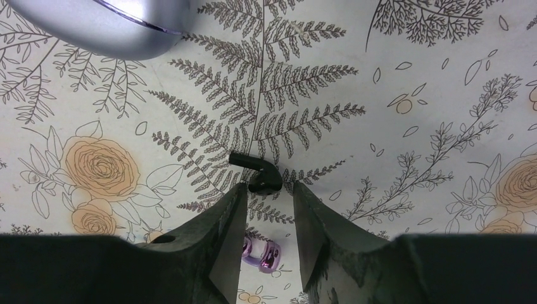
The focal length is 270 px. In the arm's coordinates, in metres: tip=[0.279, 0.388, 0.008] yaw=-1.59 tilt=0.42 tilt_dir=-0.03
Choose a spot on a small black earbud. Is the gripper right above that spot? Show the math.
Small black earbud: at (261, 172)
Spot straight below the gripper: (269, 188)
Gap right in the image ≈ -0.004 m
Gap up in the image ≈ 0.011 m
Image right, in the arm's axes = (cos(yaw), sin(yaw)) = (cos(-1.59), sin(-1.59)) = (-0.019, -1.000)
Image up, in the arm's axes = (-sin(yaw), cos(yaw)) = (1.000, -0.019)
Move = gap right × image right + gap up × image up = -0.004 × (-0.019, -1.000) + 0.011 × (1.000, -0.019) = (0.011, 0.004) m
Target = tip + move = (0.279, 0.388) + (0.011, 0.004) = (0.290, 0.392) m
Length of the move = √(0.011² + 0.004²) = 0.012 m
Lined up (within 0.02 m)? 0.012 < 0.02, so yes
